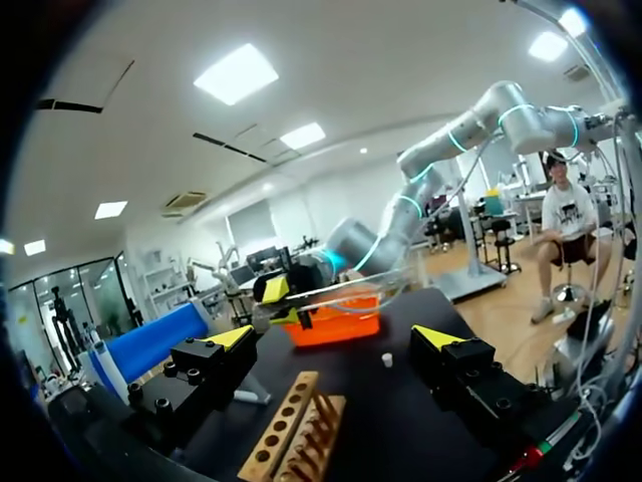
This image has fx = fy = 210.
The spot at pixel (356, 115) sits 274.2 centimeters from the camera.
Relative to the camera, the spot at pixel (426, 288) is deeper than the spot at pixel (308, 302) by 51.2 centimeters.
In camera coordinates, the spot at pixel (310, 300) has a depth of 24.9 centimeters.
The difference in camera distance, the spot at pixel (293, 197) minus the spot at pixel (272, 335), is 471.9 centimeters.
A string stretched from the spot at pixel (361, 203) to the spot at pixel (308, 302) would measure 514.3 centimeters.
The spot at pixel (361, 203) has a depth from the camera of 517.9 centimeters.
